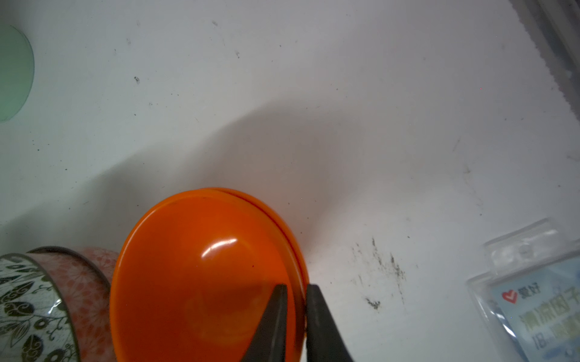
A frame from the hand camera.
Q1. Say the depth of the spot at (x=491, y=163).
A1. Looks like 14.1 centimeters.

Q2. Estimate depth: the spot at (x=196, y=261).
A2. The spot at (x=196, y=261) sits about 13.4 centimeters away.

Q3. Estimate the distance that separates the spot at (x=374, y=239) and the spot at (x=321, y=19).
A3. That's roughly 17.0 centimeters.

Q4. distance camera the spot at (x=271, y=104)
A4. Approximately 17.1 centimeters.

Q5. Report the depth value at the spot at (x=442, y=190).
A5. It's 14.6 centimeters away.

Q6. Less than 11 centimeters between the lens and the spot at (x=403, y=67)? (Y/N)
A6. N.

